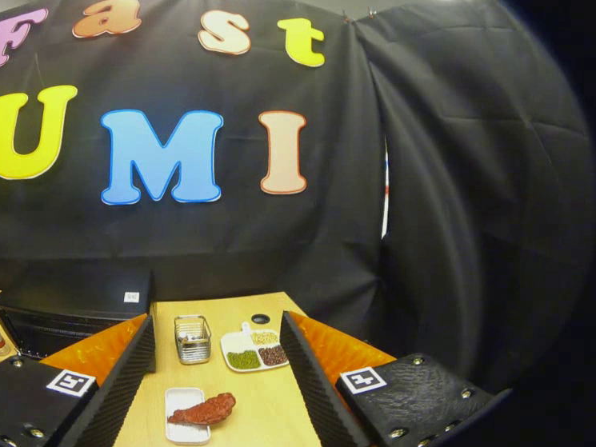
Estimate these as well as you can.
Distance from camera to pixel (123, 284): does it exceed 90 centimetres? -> no
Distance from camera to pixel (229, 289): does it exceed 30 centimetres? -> yes
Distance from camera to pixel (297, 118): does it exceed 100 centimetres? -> no
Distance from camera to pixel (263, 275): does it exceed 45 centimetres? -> yes
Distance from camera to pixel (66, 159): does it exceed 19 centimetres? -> yes
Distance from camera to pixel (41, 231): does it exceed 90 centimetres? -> no
